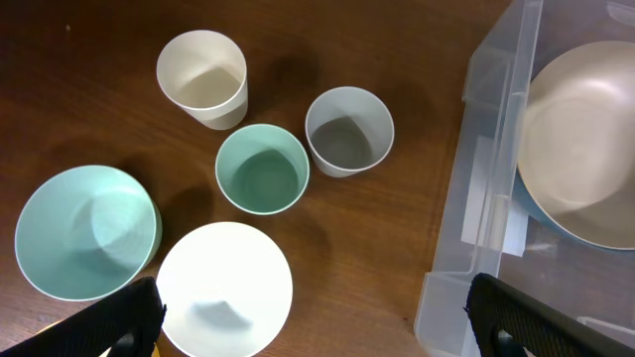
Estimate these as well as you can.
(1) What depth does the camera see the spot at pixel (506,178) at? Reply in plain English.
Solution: The camera is separated from the spot at pixel (506,178) by 0.223 meters.
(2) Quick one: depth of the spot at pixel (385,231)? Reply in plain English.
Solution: The distance between the lens and the spot at pixel (385,231) is 0.349 meters.
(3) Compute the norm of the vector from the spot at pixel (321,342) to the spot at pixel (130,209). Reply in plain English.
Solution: The distance separating the spot at pixel (321,342) and the spot at pixel (130,209) is roughly 0.240 meters.
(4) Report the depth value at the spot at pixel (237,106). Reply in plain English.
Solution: In camera coordinates, the spot at pixel (237,106) has a depth of 0.306 meters.
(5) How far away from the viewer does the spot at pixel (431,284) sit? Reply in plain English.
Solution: Judging by eye, the spot at pixel (431,284) is 0.335 meters from the camera.
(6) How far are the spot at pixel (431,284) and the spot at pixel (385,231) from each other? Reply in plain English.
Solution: The segment joining the spot at pixel (431,284) and the spot at pixel (385,231) has a length of 0.071 meters.
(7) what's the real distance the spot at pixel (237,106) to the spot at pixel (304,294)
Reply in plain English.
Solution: A straight line from the spot at pixel (237,106) to the spot at pixel (304,294) would be 0.199 meters long.
